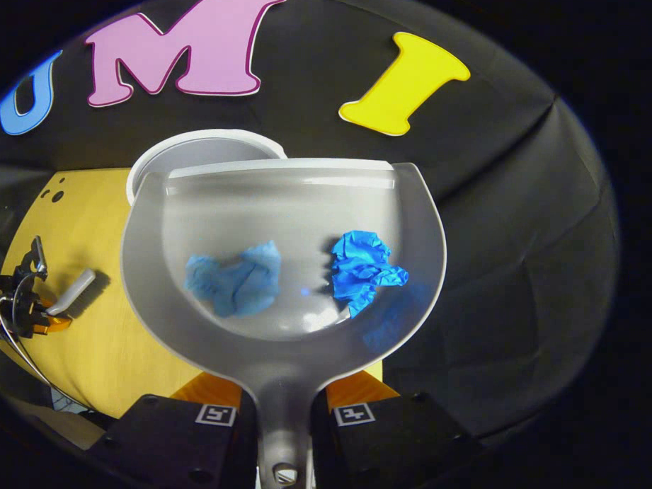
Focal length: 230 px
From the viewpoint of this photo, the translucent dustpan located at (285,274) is 14.0 centimetres away.
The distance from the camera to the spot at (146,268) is 10.6 centimetres.
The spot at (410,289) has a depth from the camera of 13.1 centimetres.
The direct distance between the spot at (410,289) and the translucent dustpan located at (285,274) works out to 7.9 centimetres.
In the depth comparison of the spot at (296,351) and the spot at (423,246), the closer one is the spot at (296,351).
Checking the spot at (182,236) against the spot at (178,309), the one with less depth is the spot at (178,309).
